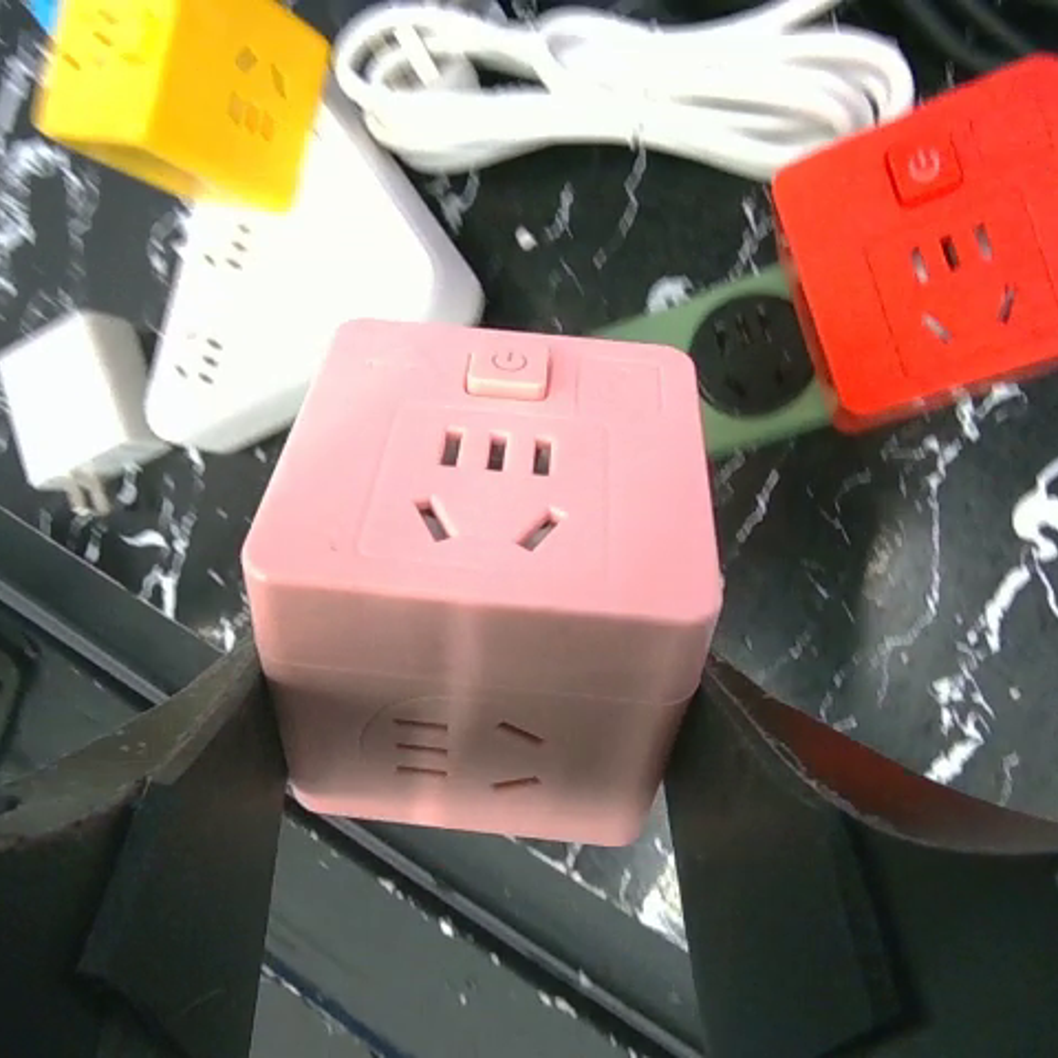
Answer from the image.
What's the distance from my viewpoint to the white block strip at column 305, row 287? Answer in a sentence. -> The white block strip at column 305, row 287 appears at a camera distance of 291 mm.
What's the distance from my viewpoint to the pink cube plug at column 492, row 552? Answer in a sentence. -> The pink cube plug at column 492, row 552 appears at a camera distance of 105 mm.
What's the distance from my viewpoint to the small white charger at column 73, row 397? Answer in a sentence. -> The small white charger at column 73, row 397 appears at a camera distance of 340 mm.
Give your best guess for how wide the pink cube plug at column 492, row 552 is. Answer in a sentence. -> Measured across, the pink cube plug at column 492, row 552 comes to 57 mm.
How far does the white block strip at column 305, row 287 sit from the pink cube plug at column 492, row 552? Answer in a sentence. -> The vector from the pink cube plug at column 492, row 552 to the white block strip at column 305, row 287 has a length of 214 mm.
